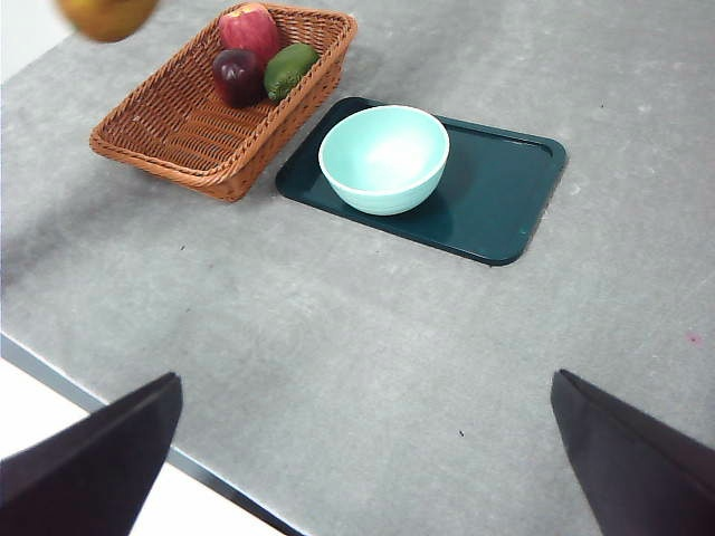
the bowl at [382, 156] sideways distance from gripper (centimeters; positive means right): +1.6
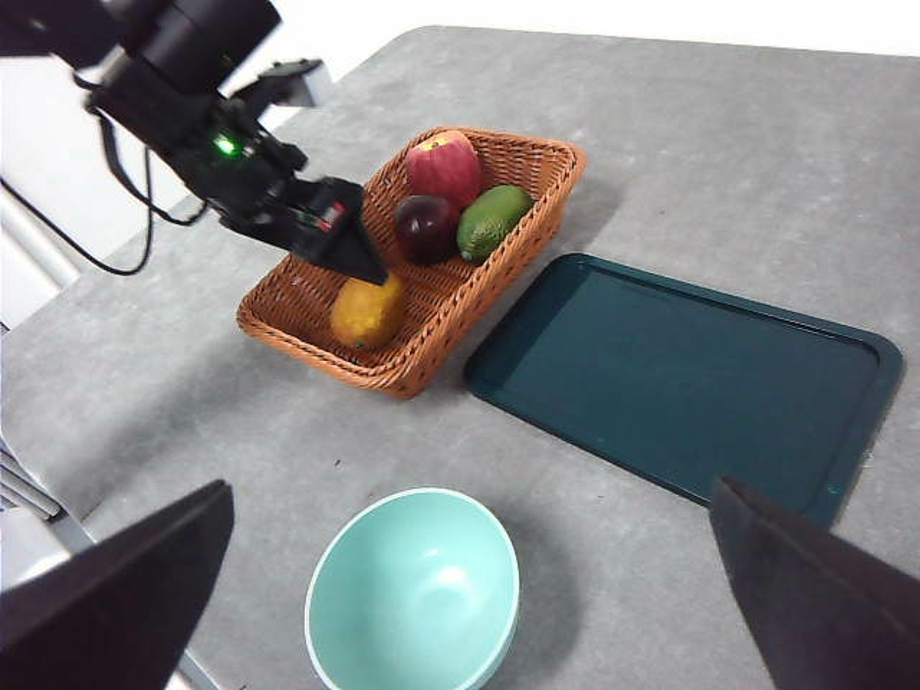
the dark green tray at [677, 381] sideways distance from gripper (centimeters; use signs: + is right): +14.3
